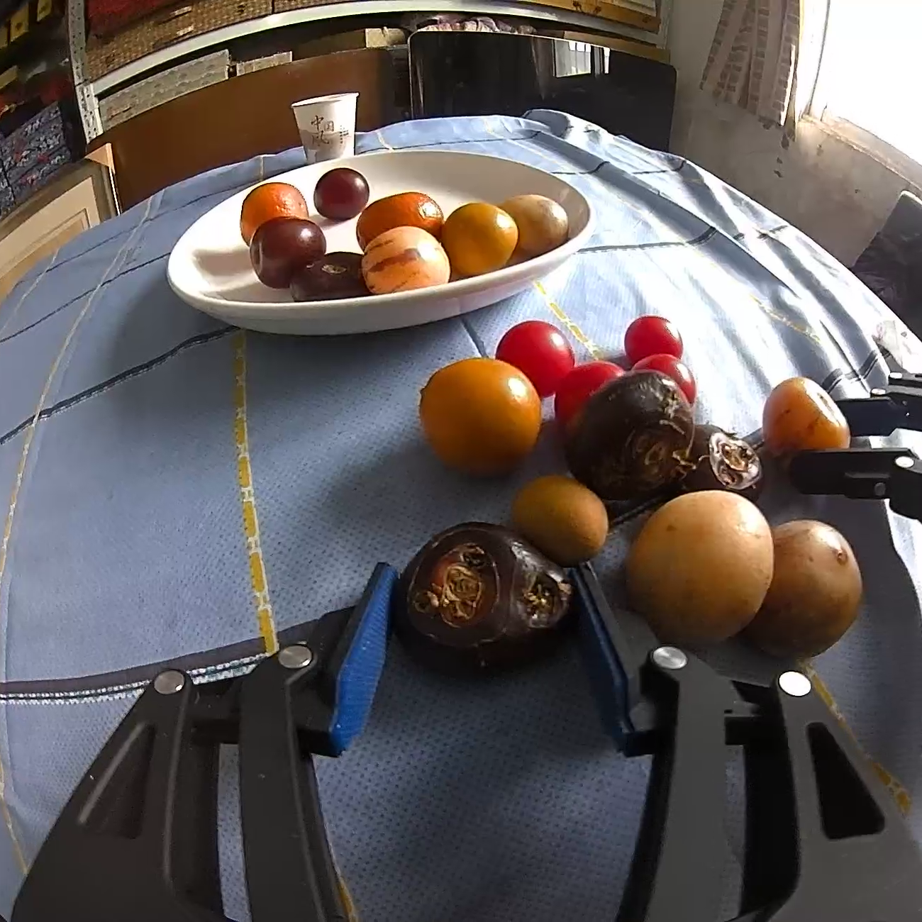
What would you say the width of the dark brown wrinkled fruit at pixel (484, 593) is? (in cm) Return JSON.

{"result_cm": 4.3}

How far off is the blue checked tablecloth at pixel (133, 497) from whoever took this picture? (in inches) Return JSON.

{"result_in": 5.4}

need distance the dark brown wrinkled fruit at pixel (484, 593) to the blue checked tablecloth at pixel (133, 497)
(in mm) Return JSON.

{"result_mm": 147}

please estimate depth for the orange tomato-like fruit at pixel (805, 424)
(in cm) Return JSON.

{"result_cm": 13.2}

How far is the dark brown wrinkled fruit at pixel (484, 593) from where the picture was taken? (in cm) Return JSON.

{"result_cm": 10.3}

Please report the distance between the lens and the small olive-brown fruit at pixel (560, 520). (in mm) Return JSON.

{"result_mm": 118}

